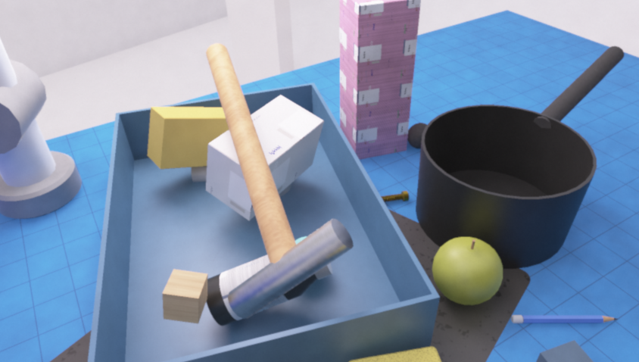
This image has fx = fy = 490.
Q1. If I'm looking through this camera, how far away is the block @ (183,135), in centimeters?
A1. Roughly 56.2 cm.

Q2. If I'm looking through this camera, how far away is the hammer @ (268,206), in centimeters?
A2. Roughly 41.0 cm.

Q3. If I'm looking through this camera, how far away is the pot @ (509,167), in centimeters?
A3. Roughly 60.2 cm.

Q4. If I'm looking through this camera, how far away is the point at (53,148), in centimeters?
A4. Roughly 69.3 cm.

